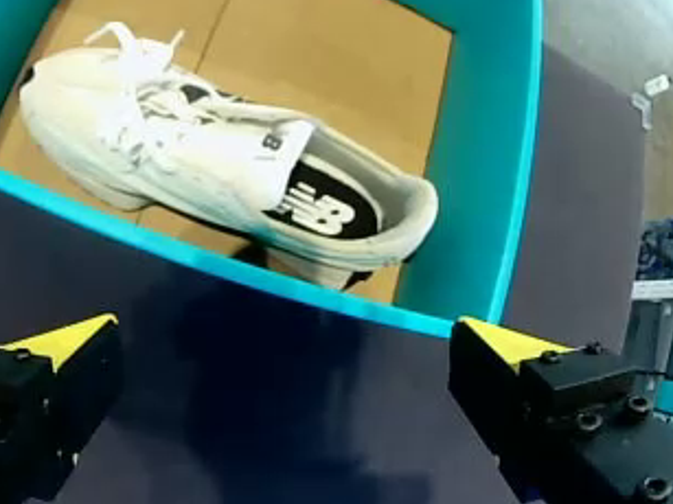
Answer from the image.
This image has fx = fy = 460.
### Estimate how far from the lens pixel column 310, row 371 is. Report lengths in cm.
36.1 cm.

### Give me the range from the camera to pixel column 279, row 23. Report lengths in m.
0.355 m.

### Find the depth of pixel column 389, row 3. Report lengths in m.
0.384 m.

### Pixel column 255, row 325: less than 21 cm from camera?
No.

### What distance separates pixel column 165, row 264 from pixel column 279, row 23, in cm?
22.2 cm.

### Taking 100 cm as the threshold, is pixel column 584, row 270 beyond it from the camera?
No.

